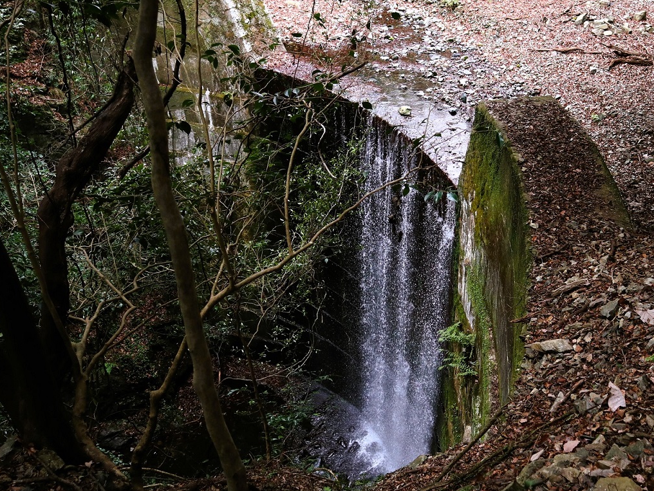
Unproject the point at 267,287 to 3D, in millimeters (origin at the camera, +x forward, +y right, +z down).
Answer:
(6826, -809, 570)

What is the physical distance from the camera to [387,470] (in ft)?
26.4

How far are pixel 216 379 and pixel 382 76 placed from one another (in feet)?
21.1

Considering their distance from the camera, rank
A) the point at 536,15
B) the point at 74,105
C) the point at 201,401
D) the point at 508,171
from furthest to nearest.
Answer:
the point at 536,15, the point at 74,105, the point at 508,171, the point at 201,401

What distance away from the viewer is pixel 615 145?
6734 mm

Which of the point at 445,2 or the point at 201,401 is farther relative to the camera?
the point at 445,2

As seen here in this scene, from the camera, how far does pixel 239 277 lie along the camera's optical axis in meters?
6.30

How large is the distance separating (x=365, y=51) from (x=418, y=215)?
16.9ft

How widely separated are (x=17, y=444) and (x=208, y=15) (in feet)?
34.4

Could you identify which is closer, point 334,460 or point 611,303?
point 611,303

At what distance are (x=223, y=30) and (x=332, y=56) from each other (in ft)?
8.85

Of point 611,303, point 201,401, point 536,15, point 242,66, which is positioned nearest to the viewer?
point 201,401

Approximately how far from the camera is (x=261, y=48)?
11.0 metres

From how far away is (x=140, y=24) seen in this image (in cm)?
128

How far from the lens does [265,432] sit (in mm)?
3656

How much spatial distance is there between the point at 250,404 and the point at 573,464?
6474 millimetres

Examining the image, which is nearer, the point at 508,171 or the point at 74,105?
the point at 508,171

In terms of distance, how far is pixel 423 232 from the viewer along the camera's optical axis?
7392 millimetres

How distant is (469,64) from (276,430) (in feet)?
25.1

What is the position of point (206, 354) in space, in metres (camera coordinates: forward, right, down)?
(1.47, -0.35, 0.32)

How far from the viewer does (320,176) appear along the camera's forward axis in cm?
727

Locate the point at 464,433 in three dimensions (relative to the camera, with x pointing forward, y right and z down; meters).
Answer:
(5.33, 1.42, 1.95)

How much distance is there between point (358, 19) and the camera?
11968 mm
